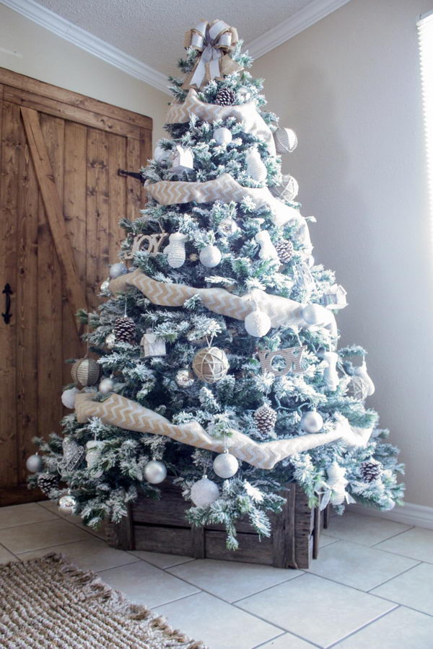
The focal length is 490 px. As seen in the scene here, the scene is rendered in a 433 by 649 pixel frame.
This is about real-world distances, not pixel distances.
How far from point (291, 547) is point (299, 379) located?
0.52 m

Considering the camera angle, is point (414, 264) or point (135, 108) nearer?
point (414, 264)

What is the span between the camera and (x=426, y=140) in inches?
77.5

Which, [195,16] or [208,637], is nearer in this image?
[208,637]

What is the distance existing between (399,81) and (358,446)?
5.01 ft

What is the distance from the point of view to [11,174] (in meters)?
2.39

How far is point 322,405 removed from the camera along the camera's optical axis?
1.65m

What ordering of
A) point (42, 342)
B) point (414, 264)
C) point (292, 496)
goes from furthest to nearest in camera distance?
point (42, 342)
point (414, 264)
point (292, 496)

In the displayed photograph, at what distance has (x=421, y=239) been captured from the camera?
1.98 metres

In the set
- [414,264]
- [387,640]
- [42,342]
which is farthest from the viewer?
[42,342]

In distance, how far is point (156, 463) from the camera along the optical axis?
1.50m

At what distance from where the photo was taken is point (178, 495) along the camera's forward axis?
1622 mm

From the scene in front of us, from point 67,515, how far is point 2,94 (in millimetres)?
1978

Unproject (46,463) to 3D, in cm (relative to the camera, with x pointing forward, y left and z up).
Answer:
(185, 64, -53)

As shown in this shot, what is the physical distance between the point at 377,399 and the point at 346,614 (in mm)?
1024

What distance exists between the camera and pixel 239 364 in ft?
5.28

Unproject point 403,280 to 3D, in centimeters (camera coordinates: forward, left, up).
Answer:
(204, -78, 19)

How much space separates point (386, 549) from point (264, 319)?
3.06ft

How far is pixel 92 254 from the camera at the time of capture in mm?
2648

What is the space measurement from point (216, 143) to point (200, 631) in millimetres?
1539

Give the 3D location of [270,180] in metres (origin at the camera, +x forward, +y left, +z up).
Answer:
(1.91, -0.21, 0.56)

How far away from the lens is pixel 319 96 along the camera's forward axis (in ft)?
7.85
